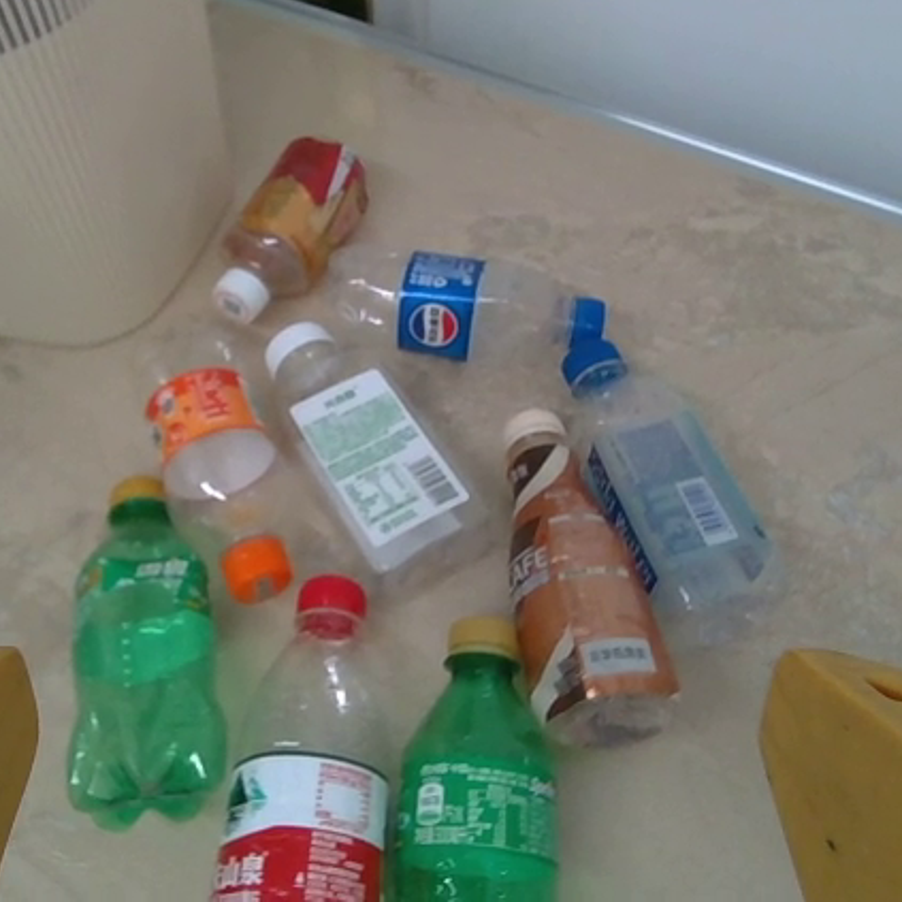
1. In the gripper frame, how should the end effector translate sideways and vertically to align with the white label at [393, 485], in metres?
It's 0.003 m left and 0.152 m down.
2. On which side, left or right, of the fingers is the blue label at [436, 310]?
Right.
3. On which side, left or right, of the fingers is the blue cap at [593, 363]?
Right.
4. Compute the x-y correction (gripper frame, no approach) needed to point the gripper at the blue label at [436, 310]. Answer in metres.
You'd move 0.019 m right and 0.099 m down.
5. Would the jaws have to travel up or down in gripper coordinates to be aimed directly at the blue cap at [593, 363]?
You'd move down.
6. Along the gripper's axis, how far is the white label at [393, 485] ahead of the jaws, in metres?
0.270 m forward.
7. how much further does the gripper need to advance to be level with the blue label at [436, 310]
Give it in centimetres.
That'd be 36.3 cm.
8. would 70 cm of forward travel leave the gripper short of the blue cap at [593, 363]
No.
